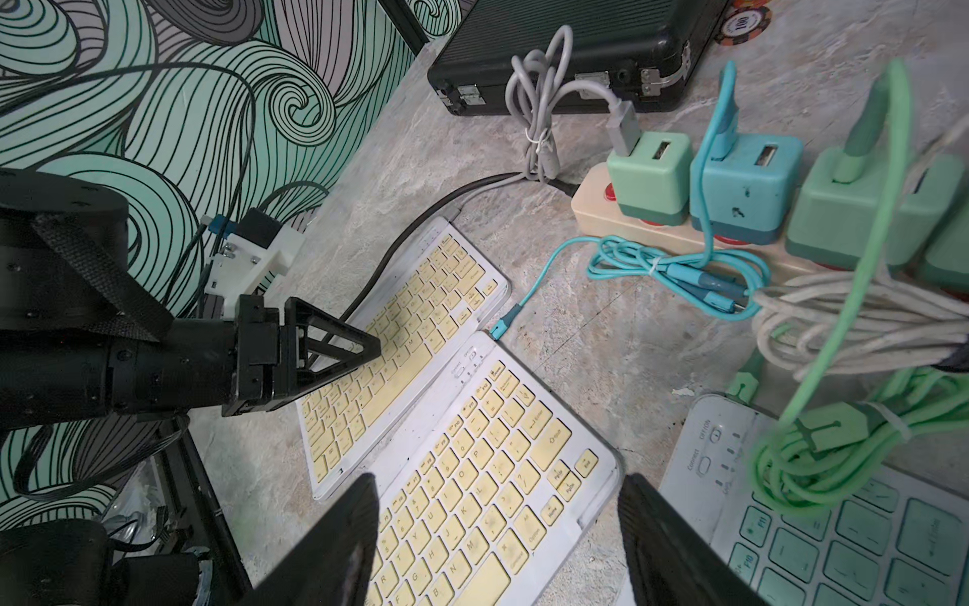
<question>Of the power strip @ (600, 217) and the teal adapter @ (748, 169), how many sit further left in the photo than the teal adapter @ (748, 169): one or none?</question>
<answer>One.</answer>
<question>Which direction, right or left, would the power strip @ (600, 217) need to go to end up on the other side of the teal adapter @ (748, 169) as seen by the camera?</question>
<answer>Right.</answer>
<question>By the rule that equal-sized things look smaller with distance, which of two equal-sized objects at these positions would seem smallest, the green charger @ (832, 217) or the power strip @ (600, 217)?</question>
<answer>The power strip.</answer>
